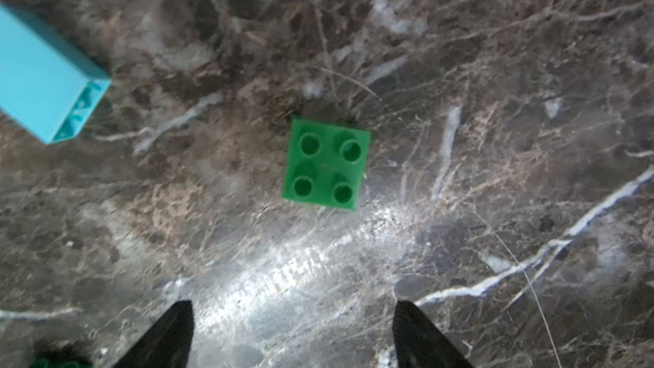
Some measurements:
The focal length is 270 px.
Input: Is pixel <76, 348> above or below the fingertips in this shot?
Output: Pixel <76, 348> appears below the fingertips in the shot.
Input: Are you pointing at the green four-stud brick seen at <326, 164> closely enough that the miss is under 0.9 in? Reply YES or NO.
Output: NO
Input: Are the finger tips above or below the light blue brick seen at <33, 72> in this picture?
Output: In the picture, the finger tips are below the light blue brick seen at <33, 72>.
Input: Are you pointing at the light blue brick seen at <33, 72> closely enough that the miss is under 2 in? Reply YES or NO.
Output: NO
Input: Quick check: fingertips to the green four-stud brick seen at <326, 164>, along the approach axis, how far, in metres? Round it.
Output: Close to 0.03 m.
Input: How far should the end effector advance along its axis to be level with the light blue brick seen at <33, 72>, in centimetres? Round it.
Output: Approximately 4 cm.
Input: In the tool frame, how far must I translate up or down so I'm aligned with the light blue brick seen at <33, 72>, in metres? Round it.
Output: It's 0.07 m up in the gripper's frame.
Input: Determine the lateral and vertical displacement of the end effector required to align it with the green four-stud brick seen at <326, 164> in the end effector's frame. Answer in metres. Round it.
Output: It's 0.01 m right and 0.04 m up.
